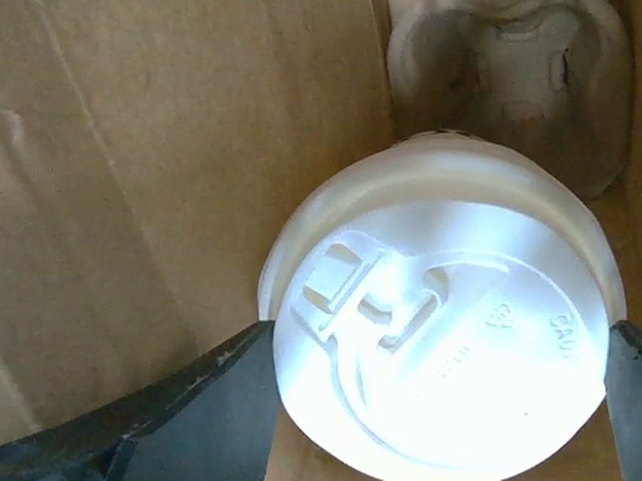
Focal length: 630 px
**Question:** What distance is there between the spot at (297, 284) and the spot at (394, 218) in cm?
**Answer:** approx. 2.5 centimeters

**Question:** Depth check: which is nearer the camera, the spot at (183, 319) or the spot at (114, 433)?
**Answer:** the spot at (114, 433)

**Question:** What depth would a depth sensor at the camera report for the spot at (297, 284) in cm?
**Answer:** approx. 13.7 centimeters

**Question:** Camera distance of the spot at (521, 398) in cm?
**Answer:** approx. 13.9 centimeters

**Question:** From where this photo was taken, how far away is the spot at (394, 218) in cm?
**Answer:** approx. 12.8 centimeters

**Question:** Depth estimate for the spot at (373, 190), please. [cm]
**Answer:** approx. 13.1 centimeters

**Question:** How distant is the spot at (521, 398) from the spot at (373, 190) in cm?
**Answer:** approx. 5.8 centimeters

**Question:** If I'm looking through this camera, how far away is the spot at (211, 237) in cm?
**Answer:** approx. 14.7 centimeters

